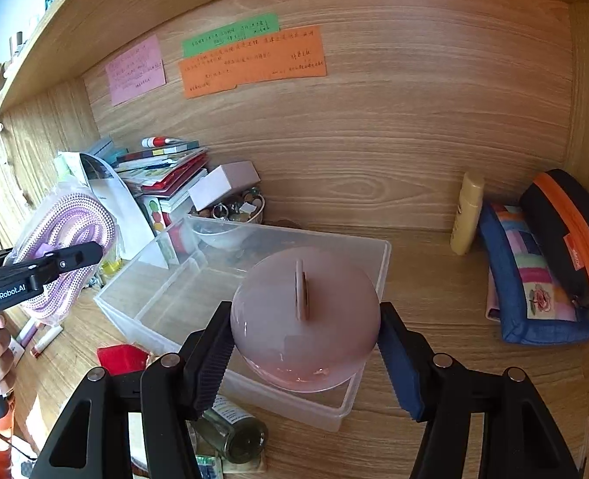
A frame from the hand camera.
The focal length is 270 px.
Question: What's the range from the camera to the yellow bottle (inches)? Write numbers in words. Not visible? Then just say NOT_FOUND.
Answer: ten inches

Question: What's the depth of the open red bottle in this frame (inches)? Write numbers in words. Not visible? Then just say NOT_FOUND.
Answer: NOT_FOUND

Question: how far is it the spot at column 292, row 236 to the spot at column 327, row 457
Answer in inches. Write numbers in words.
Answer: eight inches

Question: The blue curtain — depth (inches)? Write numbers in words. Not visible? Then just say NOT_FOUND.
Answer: NOT_FOUND

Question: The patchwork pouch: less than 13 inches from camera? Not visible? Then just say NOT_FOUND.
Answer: yep

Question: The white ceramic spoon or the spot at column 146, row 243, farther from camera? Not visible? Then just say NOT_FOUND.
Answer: NOT_FOUND

